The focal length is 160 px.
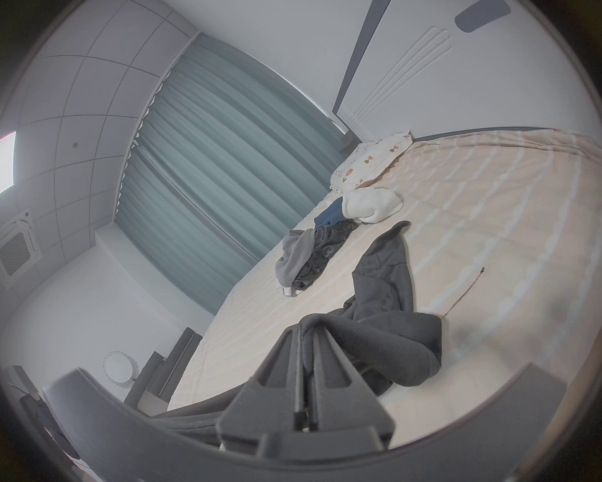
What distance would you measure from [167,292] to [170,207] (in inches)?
58.25

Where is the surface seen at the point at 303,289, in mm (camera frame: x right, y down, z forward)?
(12, 156, 517)

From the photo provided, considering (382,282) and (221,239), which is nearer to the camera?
(382,282)

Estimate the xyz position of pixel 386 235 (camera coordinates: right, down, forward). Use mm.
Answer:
(189, -13, 332)

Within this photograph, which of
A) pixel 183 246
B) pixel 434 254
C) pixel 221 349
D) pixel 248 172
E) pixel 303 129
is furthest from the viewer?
pixel 183 246

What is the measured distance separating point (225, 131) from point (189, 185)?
78.5 cm

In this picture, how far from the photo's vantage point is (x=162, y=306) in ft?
6.678

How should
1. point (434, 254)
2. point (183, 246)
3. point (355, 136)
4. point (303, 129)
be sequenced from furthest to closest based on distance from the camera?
point (183, 246) > point (303, 129) > point (355, 136) > point (434, 254)

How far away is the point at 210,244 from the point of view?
6.571ft

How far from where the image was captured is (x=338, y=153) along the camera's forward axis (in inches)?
58.26

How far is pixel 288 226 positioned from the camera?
182.6cm

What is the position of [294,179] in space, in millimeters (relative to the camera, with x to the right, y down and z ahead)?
(-55, -638, 1609)

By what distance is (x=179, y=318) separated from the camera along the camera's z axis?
2131 millimetres

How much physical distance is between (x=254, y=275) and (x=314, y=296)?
1006mm

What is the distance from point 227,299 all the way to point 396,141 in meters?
1.865

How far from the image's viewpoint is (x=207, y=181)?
5.441 feet

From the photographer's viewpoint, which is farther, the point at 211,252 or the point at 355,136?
the point at 211,252

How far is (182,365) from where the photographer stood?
1701 millimetres

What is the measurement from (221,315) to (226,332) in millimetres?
479

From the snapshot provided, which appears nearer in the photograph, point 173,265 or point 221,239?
point 221,239

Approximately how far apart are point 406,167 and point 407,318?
589 mm

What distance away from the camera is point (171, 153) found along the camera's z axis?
151.2 cm

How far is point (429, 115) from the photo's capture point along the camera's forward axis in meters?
0.366
